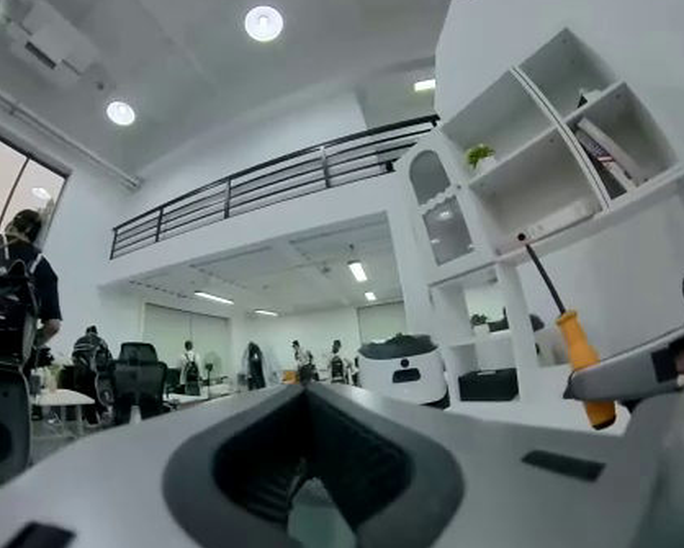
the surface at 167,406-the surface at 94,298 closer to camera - The surface at 167,406
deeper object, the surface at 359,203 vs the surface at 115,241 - The surface at 115,241
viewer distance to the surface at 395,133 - 3.36m
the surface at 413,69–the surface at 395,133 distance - 1.68m
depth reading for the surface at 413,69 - 3.64m
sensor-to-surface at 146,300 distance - 4.50m
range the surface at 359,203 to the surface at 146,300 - 5.05m
